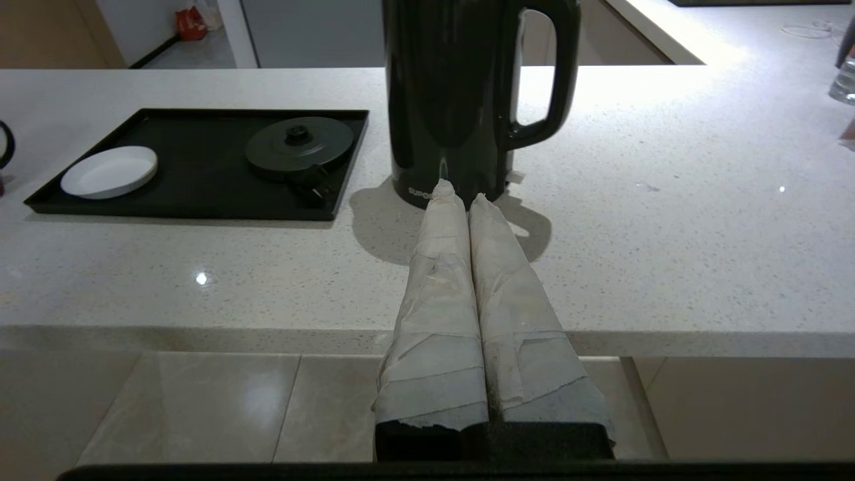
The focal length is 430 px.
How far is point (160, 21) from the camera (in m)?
3.202
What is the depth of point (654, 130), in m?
0.592
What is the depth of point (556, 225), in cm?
44.8
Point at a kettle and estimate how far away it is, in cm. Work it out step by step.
Location: (461, 94)
Endpoints: (387, 104), (571, 104)
Apparent size = 571 - 387 = 184 px
Real size ≈ 17.3 cm
Depth = focal length * real size / apparent size = 430 * 17.3 / 184 = 40.4 cm
